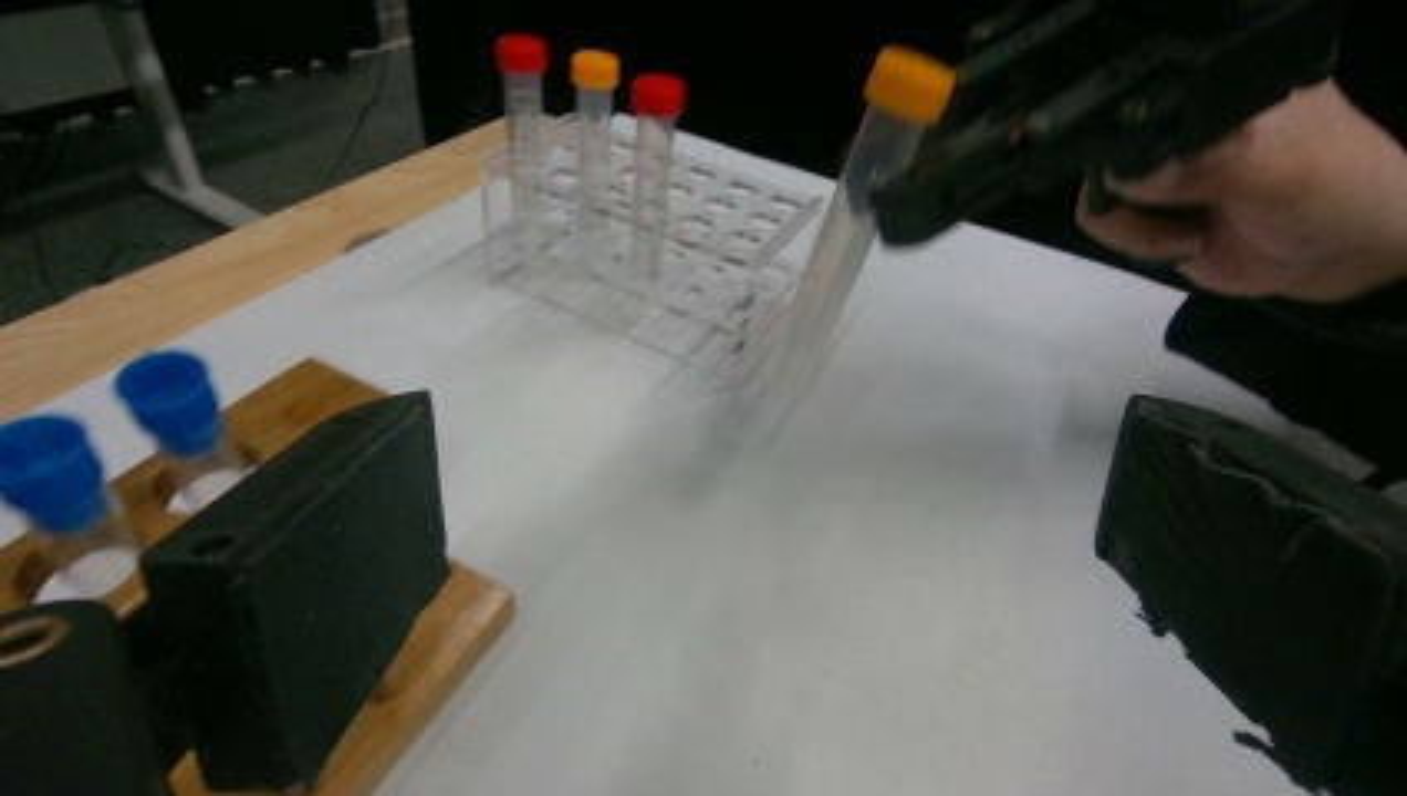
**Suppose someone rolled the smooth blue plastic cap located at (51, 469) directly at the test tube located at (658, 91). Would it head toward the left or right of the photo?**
Right

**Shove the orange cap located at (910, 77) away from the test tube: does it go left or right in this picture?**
Right

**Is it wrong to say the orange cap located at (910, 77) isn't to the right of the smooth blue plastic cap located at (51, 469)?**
Yes

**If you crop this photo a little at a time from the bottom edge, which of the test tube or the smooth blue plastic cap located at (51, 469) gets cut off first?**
The smooth blue plastic cap

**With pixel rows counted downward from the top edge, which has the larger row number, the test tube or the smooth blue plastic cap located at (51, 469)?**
The smooth blue plastic cap

